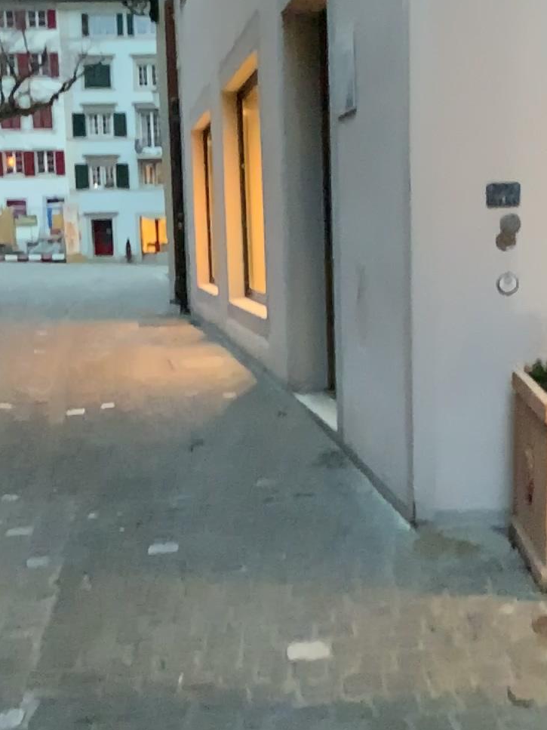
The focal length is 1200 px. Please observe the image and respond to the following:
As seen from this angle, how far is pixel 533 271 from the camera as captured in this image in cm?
390

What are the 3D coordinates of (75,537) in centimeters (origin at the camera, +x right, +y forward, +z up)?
(-66, 405, -58)

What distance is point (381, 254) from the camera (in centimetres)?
415

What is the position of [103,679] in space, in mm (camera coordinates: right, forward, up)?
(-414, 2941, -768)

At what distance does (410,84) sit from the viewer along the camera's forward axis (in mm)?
3800

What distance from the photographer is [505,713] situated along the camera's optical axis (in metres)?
2.63

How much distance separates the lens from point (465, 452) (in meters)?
3.94

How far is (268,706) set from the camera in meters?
2.73

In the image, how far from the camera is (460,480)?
3.95 metres

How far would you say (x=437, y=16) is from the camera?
3.79 metres

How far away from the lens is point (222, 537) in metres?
3.98
